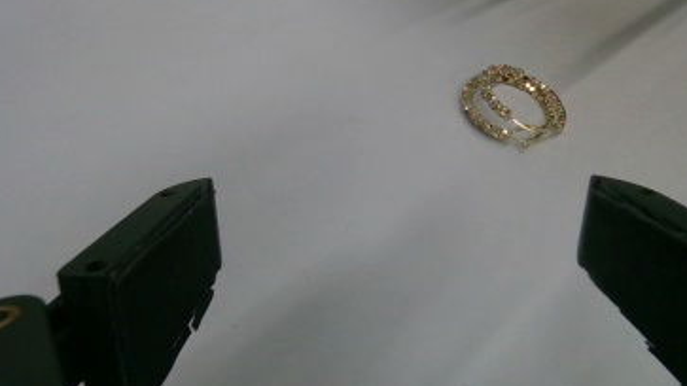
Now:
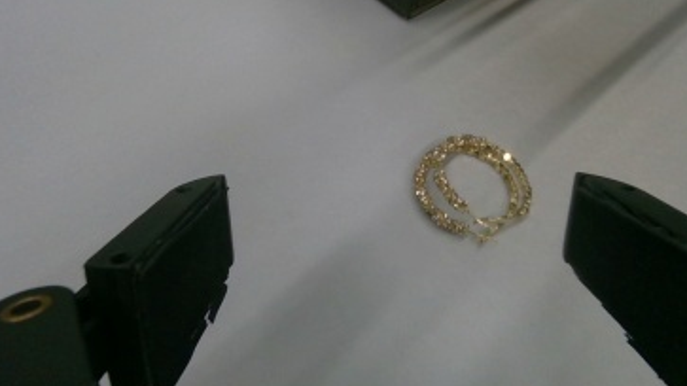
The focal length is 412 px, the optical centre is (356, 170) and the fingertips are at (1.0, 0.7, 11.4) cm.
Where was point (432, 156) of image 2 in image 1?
[476, 81]
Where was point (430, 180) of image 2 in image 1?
[477, 97]
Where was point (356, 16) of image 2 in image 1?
out of view
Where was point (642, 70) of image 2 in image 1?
[662, 30]
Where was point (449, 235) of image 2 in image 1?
[495, 139]
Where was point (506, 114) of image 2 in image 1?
[540, 56]
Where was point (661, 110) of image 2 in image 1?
[680, 61]
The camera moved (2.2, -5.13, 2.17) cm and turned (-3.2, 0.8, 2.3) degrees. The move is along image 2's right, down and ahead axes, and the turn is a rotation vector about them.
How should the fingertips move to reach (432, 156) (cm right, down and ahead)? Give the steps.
Same point in image 1: (476, 81)
Lens distortion: small
Corrected for the turn = (476, 81) rotated by (3.2, -0.8, -2.3) degrees = (467, 52)
Parallax in y = 52 - 156 = -104 px
Pixels from centre = 52 - 170 = -118 px
Depth = (focal length * move down - pixels from centre * move ahead) / parallax = (412 * (-5.13) - (-118) * 2.17) / (-104) = (-2113.56 - (-256.06)) / (-104) = -1857.5 / (-104) = 17.9 cm
Right of the camera = (x - centre x) * depth / focal length = (432 - 356) * 17.9 / 412 = 3.3 cm
Down from the camera = (y - centre y) * depth / focal length = (156 - 170) * 17.9 / 412 = -0.6 cm
From the fingertips = (right, down, depth) - fingertips = (3.3, -0.6, 17.9) - (1.0, 0.7, 11.4) = (2.3, -1.3, 6.5) cm
Between the fingers? no
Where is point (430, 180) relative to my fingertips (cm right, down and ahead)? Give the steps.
Same point in image 1: (477, 97)
Lens distortion: small
Corrected for the turn = (477, 97) rotated by (3.2, -0.8, -2.3) degrees = (469, 69)
Parallax in y = 69 - 180 = -111 px
Pixels from centre = 69 - 170 = -101 px
Depth = (focal length * move down - pixels from centre * move ahead) / parallax = (412 * (-5.13) - (-101) * 2.17) / (-111) = (-2113.56 - (-219.17)) / (-111) = -1894.39 / (-111) = 17.1 cm
Right of the camera = (x - centre x) * depth / focal length = (430 - 356) * 17.1 / 412 = 3.1 cm
Down from the camera = (y - centre y) * depth / focal length = (180 - 170) * 17.1 / 412 = 0.4 cm
From the fingertips = (right, down, depth) - fingertips = (3.1, 0.4, 17.1) - (1.0, 0.7, 11.4) = (2.1, -0.3, 5.7) cm
Between the fingers? no
